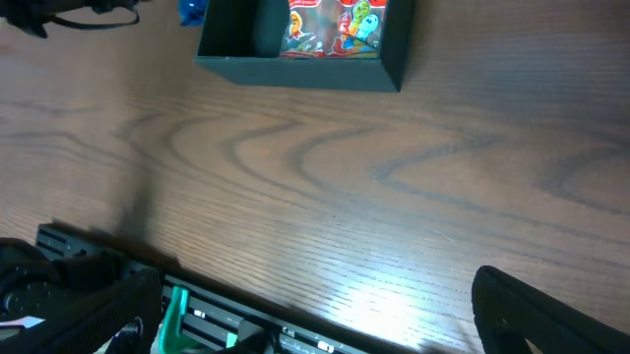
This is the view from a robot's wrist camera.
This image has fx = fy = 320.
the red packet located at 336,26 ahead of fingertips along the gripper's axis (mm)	292
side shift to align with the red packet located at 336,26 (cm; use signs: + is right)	+2.3
